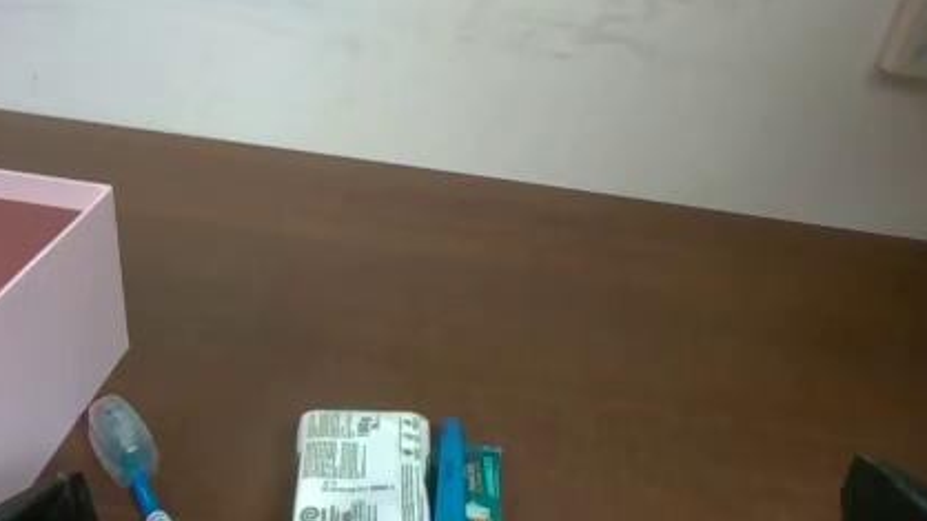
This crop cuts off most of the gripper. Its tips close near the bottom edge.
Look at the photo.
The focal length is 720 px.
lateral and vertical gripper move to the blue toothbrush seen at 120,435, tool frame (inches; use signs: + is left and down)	5.2, 4.7
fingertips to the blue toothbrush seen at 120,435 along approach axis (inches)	6.3
